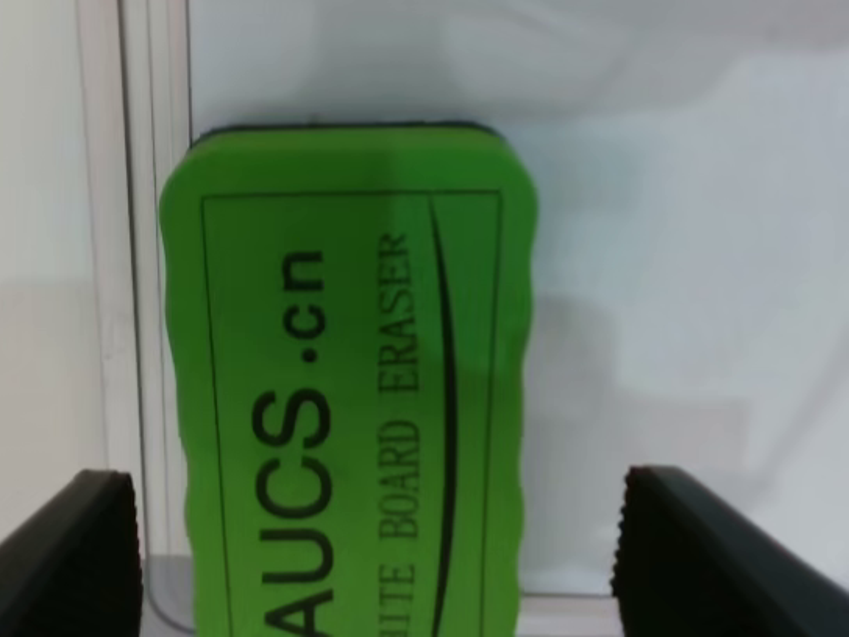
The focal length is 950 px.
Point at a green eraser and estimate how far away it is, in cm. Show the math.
Position in the image: (347, 263)
Endpoints: (178, 380), (520, 380)
Size in the image = 520 - 178 = 342 px
Actual size ≈ 5.6 cm
Distance = focal length × actual size / size in the image = 950 × 5.6 / 342 = 15.6 cm
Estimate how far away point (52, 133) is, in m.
0.165
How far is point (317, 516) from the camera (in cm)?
16.5
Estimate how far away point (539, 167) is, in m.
0.165
